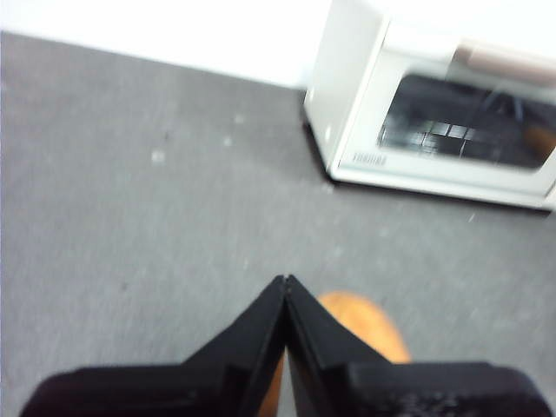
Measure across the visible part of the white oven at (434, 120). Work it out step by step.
Actual span ~ 18.9 cm
Edges: (425, 191), (447, 28)
Span in the image = sqrt((447 - 425)**2 + (191 - 28)**2) = 164 px
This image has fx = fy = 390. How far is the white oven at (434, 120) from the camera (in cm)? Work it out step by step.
Depth = focal length * actual span / span in the image = 390 * 18.9 / 164 = 44.9 cm
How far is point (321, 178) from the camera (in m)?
0.51
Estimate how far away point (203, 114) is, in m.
0.58
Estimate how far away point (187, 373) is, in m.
0.06
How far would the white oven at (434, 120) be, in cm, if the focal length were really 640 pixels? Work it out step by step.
Depth = focal length * actual span / span in the image = 640 * 18.9 / 164 = 73.8 cm
